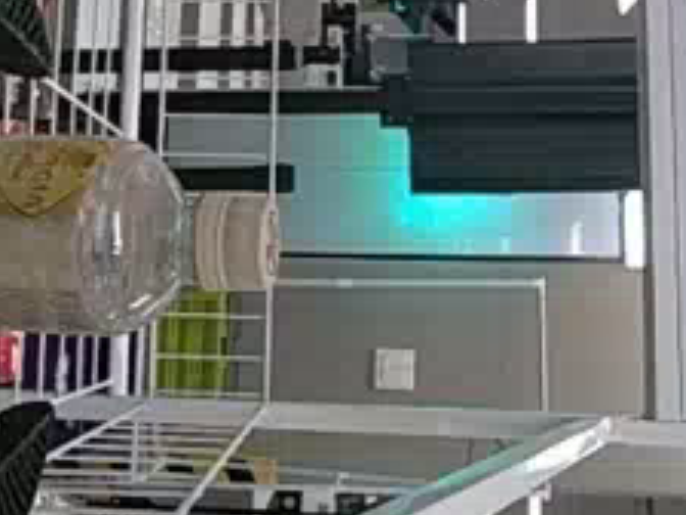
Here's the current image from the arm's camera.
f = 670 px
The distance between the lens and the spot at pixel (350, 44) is 28.2 ft.
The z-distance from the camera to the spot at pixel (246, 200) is 0.7 ft.
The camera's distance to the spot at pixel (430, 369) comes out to 6.6 ft.
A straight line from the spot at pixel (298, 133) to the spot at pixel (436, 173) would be 2.7 ft long.
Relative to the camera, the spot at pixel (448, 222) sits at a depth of 6.9 ft.
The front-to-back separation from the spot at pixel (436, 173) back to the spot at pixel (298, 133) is 2.3 ft.
